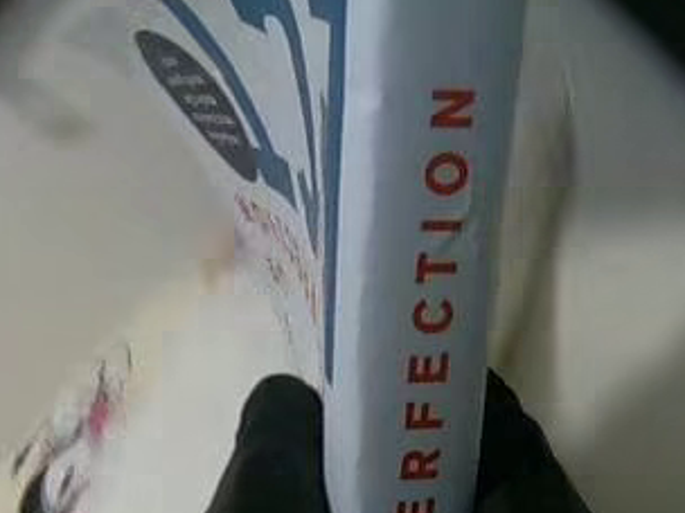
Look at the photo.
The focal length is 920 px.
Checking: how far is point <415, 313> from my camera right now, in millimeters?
roughly 67 millimeters
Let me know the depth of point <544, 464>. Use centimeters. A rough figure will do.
roughly 8 centimeters
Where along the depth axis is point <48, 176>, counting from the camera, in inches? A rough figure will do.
roughly 34 inches
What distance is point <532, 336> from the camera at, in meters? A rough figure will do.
roughly 0.36 meters
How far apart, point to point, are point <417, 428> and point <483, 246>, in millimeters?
roughly 14 millimeters
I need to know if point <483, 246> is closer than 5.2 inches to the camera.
yes
